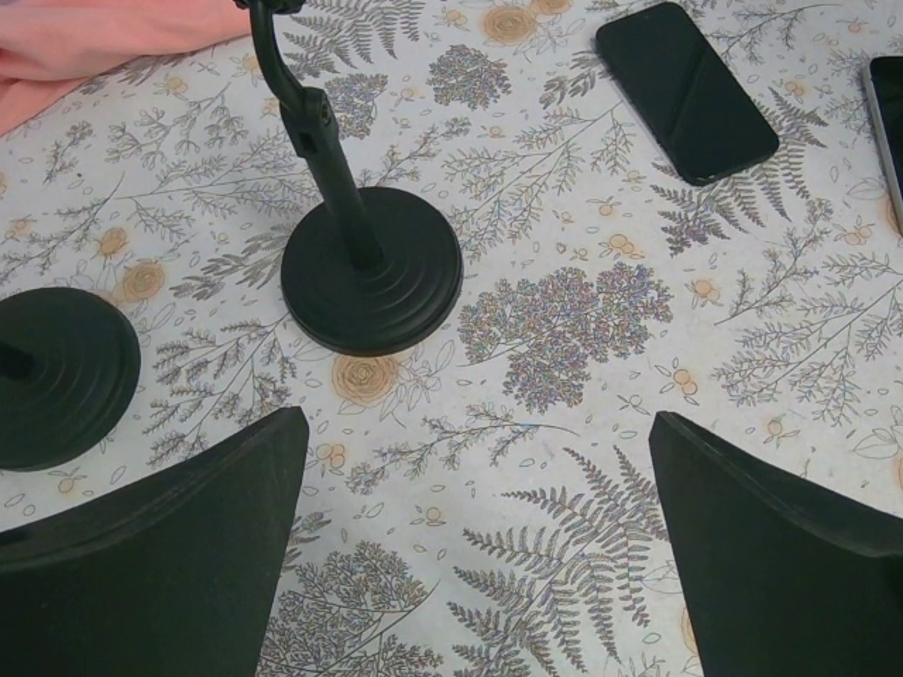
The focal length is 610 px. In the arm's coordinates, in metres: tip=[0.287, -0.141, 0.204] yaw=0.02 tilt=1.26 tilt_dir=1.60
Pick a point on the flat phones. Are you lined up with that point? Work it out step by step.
Flat phones: at (686, 92)
Going straight down, the gripper lands at: (493, 516)
Offset right in the picture ≈ 0.133 m
Offset up in the picture ≈ 0.284 m
Picture right, in the arm's axes = (cos(yaw), sin(yaw)) = (cos(0.02), sin(0.02)) = (1.000, 0.020)
Picture up, in the arm's axes = (-sin(yaw), cos(yaw)) = (-0.020, 1.000)
Move = offset right × picture right + offset up × picture up = 0.133 × (1.000, 0.020) + 0.284 × (-0.020, 1.000) = (0.127, 0.287) m
New position = tip + move = (0.287, -0.141) + (0.127, 0.287) = (0.414, 0.146) m
Length of the move = √(0.127² + 0.287²) = 0.314 m
Lined up (within 0.02 m)? 0.314 ≥ 0.02, so no
